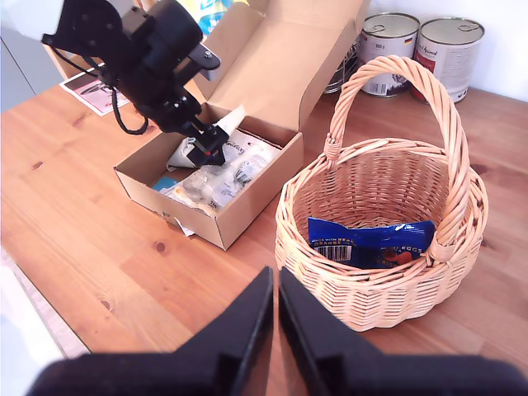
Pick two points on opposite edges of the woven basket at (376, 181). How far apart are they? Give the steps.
Real size ≈ 18.9 cm
Edge pixels: (318, 157), (478, 250)
Size in pixels = √((478 - 318)² + (250 - 157)²) = 185 px
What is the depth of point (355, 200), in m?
0.494
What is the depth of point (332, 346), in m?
0.080
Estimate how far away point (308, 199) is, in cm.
44.1
